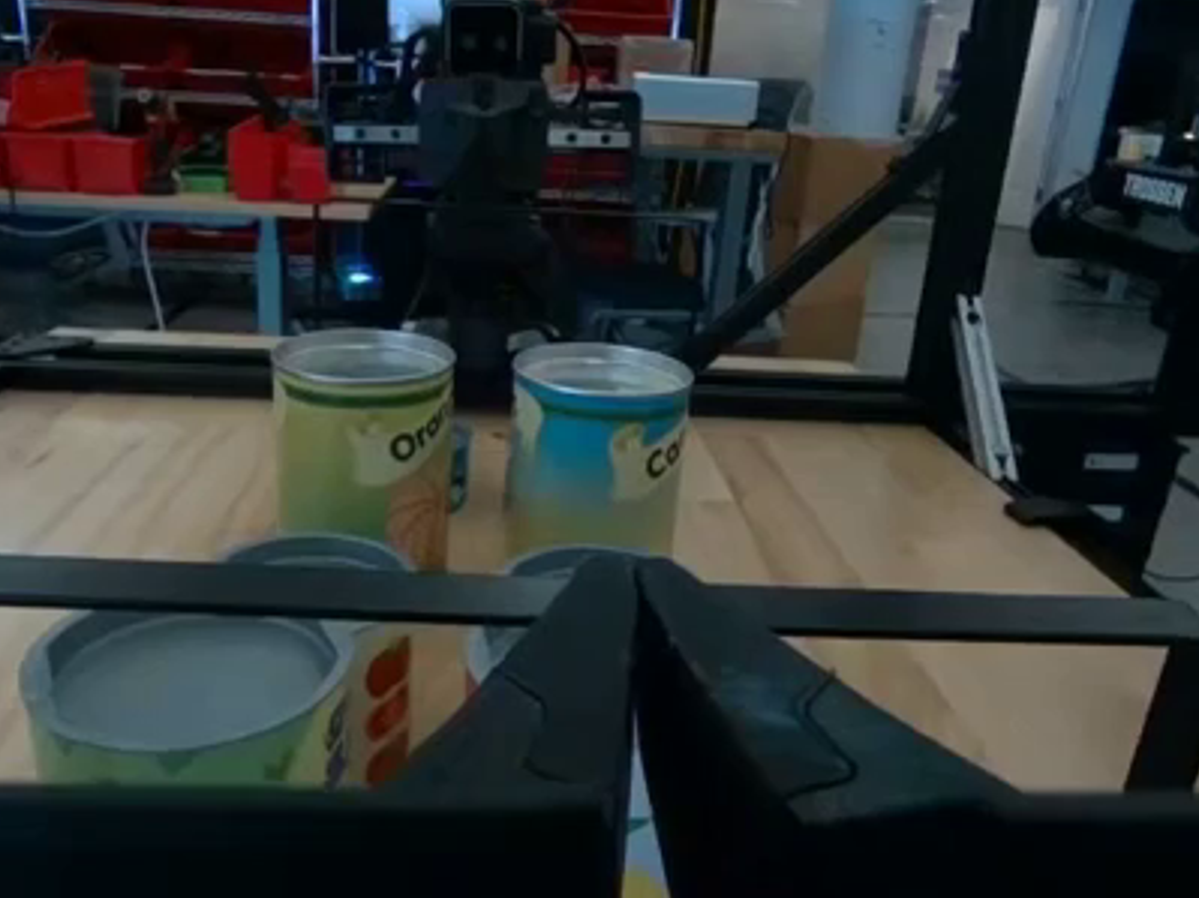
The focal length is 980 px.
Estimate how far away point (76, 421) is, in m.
0.686
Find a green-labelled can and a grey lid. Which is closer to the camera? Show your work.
Green-labelled can: at (175, 701), depth ≈ 19.5 cm
Grey lid: at (350, 358), depth ≈ 36.5 cm
Depths: 19.5 < 36.5
Closer to the camera: green-labelled can
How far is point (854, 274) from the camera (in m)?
3.121
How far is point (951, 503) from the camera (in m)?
0.649
